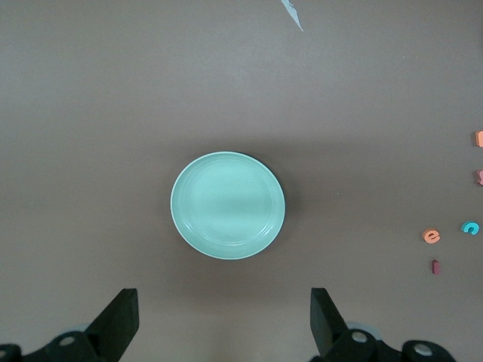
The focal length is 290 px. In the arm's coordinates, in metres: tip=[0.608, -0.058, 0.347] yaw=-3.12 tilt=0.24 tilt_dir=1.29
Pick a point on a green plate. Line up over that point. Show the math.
Green plate: at (227, 206)
Spot straight below the gripper: (251, 160)
Error right in the image: about -0.045 m
Error up in the image: about -0.086 m
Image right, in the arm's axes = (cos(yaw), sin(yaw)) = (cos(-3.12), sin(-3.12)) = (-1.000, -0.022)
Image up, in the arm's axes = (-sin(yaw), cos(yaw)) = (0.022, -1.000)
Move = error right * image right + error up * image up = -0.045 * (-1.000, -0.022) + (-0.086) * (0.022, -1.000) = (0.043, 0.087) m
New position = tip + move = (0.608, -0.058) + (0.043, 0.087) = (0.651, 0.029) m
Length of the move = sqrt(0.043^2 + 0.087^2) = 0.097 m
Already lined up (within 0.02 m)? 0.097 >= 0.02, so no
